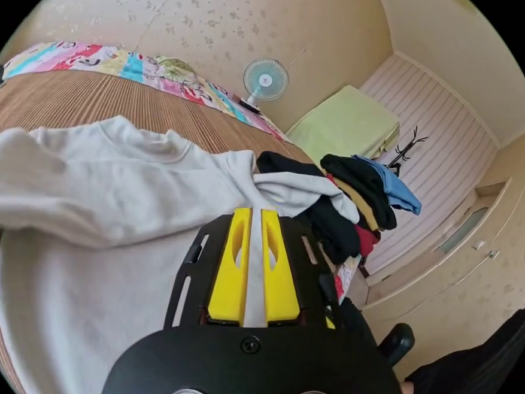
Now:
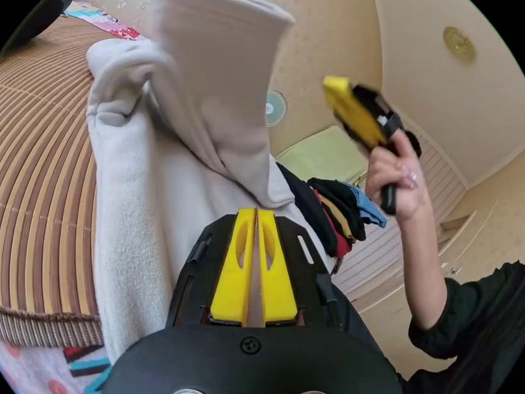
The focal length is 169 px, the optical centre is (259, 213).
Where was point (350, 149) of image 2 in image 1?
[371, 108]
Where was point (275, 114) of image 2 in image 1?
[275, 85]
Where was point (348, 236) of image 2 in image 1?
[374, 229]
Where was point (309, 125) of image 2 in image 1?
[320, 89]
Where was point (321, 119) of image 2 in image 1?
[331, 81]
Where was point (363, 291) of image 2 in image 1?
[398, 267]
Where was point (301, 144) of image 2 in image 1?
[315, 111]
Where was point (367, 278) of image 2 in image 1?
[402, 252]
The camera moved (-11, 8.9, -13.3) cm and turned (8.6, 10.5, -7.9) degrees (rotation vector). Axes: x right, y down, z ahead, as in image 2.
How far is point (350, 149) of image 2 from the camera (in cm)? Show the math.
Same point in image 1: (371, 108)
Lens distortion: too large to triangulate
Estimated depth: about 207.4 cm
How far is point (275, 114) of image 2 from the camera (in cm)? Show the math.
Same point in image 1: (275, 85)
Lens distortion: too large to triangulate
Estimated depth: about 143.8 cm
